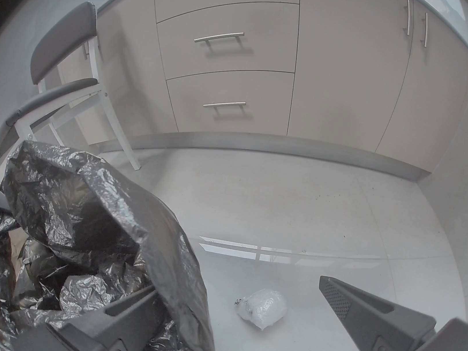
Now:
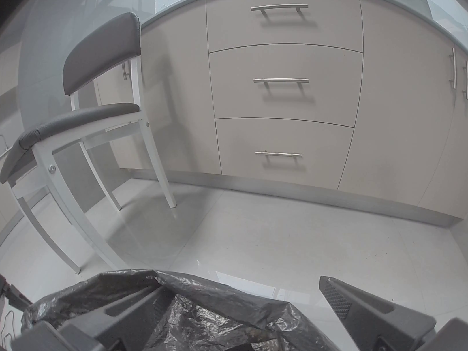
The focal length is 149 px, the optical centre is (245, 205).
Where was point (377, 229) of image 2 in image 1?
[331, 174]
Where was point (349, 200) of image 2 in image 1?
[303, 147]
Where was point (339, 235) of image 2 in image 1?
[290, 178]
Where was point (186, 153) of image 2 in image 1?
[145, 117]
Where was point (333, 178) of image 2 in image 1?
[280, 124]
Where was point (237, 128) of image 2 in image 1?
[186, 86]
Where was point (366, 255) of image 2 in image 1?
[317, 195]
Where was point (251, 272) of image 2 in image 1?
[201, 212]
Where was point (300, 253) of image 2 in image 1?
[249, 193]
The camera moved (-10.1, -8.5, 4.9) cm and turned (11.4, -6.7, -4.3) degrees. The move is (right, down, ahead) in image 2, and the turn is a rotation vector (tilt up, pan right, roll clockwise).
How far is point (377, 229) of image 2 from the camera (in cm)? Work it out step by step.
Match in image 1: (331, 174)
Lens distortion: too large to triangulate
Depth by eye ≈ 46.9 cm
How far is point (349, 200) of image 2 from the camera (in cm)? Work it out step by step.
Match in image 1: (303, 147)
Lens distortion: too large to triangulate
Depth by eye ≈ 54.9 cm
